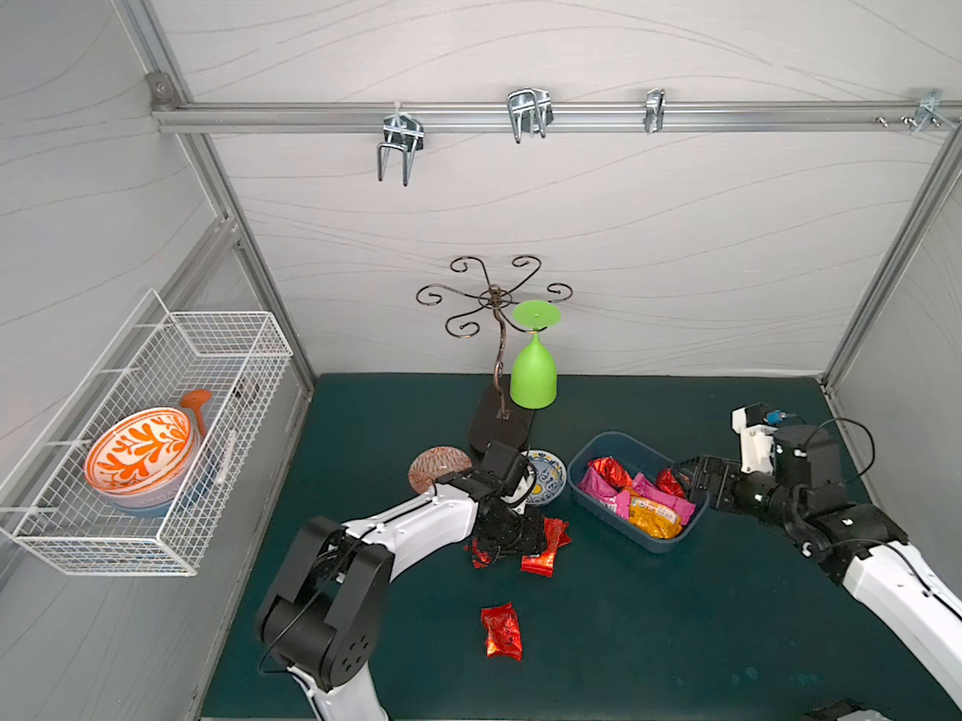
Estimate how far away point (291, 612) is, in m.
0.49
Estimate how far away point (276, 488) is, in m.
1.12
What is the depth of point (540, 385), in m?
0.93
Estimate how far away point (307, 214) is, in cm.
96.2
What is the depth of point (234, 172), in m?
0.91
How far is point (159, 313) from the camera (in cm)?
76.9
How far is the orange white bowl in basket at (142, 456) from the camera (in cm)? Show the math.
True span ≈ 12.1 cm
Edge pixels: (108, 502), (175, 411)
Apparent span = √((175 - 108)² + (502 - 411)²) = 113 px
Focal length ≈ 550 px
Depth = focal length · true span / apparent span = 550 · 12.1 / 113 = 58.9 cm
